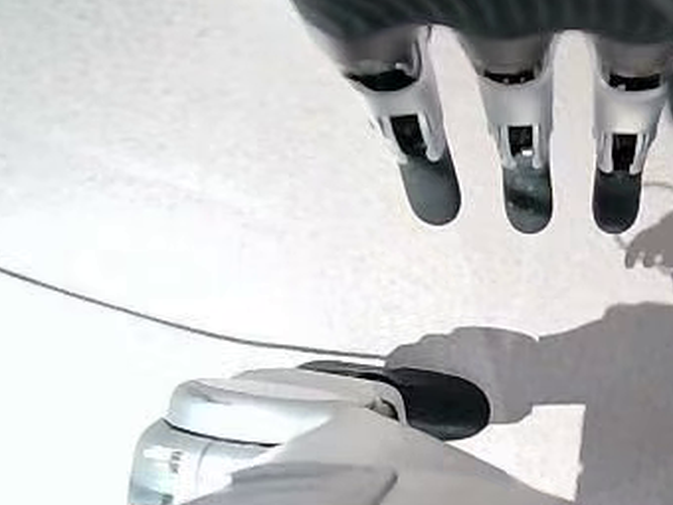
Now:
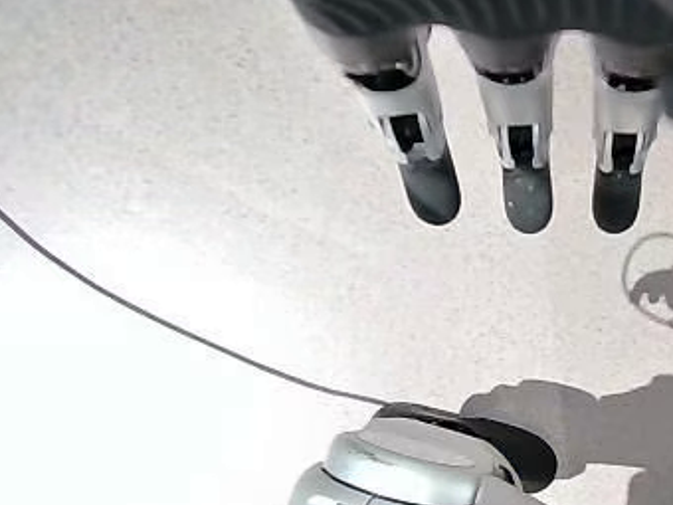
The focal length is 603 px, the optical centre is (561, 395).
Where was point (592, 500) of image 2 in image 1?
[537, 441]
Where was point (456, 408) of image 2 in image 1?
[382, 360]
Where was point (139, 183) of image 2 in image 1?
out of view
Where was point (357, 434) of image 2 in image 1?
[204, 381]
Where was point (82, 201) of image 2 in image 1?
out of view
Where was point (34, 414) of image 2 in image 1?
out of view
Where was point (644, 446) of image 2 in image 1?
[582, 381]
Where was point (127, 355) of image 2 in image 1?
[12, 342]
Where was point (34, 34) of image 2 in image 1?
out of view
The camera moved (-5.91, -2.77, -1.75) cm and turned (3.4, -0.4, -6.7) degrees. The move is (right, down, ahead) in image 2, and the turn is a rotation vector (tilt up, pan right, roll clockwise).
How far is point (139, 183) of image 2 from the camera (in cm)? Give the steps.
In image 1: out of view, so can't triangulate
Estimated depth ≈ 47.2 cm
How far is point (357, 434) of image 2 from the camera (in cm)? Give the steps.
In image 1: (204, 381)
Lens distortion: small
Corrected for the turn = (204, 381) rotated by (-3.4, 0.4, 6.7) degrees = (212, 376)
Parallax in x = 212 - 357 = -145 px
Pixels from centre = 212 - 561 = -349 px
Depth = (focal length · move right - pixels from centre · move ahead) / parallax = (603 · (-5.91) - (-349) · (-1.75)) / (-145) = (-3563.73 - 610.75) / (-145) = -4174.48 / (-145) = 28.8 cm
